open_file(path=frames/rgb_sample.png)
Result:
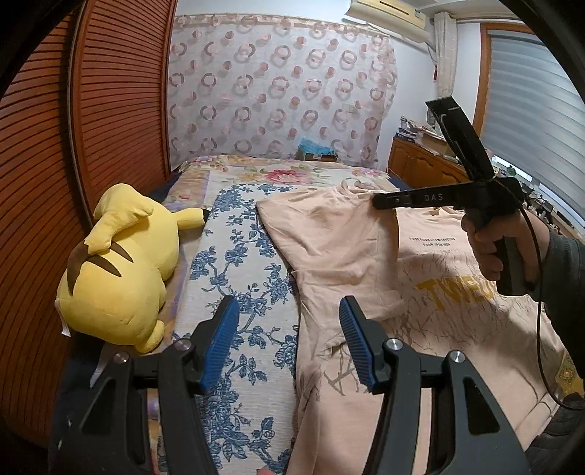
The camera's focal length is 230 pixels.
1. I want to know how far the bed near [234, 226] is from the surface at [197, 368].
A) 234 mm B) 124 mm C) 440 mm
A)
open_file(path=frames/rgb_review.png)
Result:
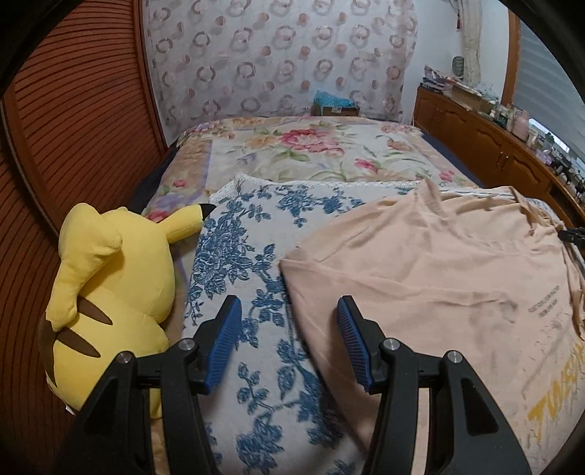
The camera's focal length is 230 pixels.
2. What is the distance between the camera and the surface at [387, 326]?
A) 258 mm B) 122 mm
B)
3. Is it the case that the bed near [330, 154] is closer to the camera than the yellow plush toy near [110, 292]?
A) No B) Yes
A)
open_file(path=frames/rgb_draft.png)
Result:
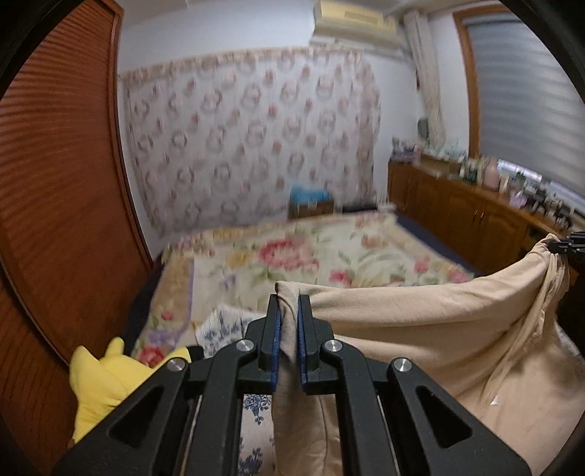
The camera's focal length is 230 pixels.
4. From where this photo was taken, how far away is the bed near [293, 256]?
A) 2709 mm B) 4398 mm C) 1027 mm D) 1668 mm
C)
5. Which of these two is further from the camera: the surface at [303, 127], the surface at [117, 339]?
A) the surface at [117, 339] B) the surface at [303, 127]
B)
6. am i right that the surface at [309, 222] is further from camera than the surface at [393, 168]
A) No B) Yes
A)
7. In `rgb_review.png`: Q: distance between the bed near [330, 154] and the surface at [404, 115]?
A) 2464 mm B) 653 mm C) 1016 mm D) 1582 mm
D)
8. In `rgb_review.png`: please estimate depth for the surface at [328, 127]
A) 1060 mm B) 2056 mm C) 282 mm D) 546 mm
A)
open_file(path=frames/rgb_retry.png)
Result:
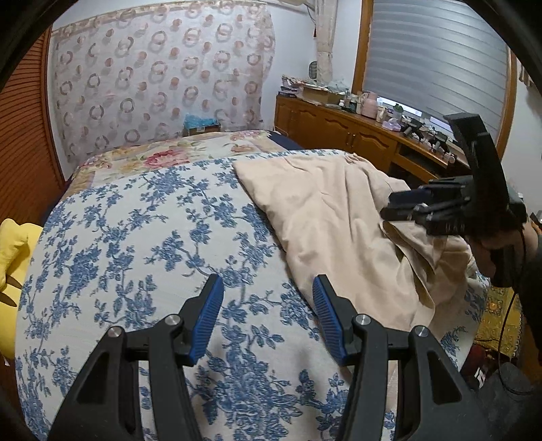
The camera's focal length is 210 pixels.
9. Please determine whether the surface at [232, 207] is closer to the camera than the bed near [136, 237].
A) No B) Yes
A)
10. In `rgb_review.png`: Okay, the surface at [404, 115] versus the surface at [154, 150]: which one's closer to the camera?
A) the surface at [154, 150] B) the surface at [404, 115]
A)
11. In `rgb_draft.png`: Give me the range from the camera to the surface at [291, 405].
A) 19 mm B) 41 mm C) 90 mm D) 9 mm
C)
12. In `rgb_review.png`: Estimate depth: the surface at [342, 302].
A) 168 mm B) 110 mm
B)
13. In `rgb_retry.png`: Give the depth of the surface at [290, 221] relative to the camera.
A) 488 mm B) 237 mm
B)
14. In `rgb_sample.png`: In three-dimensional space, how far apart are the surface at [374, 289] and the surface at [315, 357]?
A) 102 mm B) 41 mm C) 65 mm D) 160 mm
A)
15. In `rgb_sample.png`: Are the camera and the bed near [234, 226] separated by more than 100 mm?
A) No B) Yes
B)
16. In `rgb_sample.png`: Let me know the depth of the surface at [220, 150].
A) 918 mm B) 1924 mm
B)
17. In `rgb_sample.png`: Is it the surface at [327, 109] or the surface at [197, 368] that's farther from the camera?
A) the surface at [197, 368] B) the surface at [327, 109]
B)
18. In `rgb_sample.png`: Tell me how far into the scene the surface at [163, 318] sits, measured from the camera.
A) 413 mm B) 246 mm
A)
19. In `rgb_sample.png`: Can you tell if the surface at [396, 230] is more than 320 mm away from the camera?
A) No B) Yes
A)
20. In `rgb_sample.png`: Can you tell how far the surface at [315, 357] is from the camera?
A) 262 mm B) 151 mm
B)
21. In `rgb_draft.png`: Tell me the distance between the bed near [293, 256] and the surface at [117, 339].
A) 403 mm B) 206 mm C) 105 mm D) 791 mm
D)
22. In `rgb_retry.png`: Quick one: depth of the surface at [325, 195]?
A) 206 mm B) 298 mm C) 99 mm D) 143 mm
B)
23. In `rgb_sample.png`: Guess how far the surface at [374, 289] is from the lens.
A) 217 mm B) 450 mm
A)
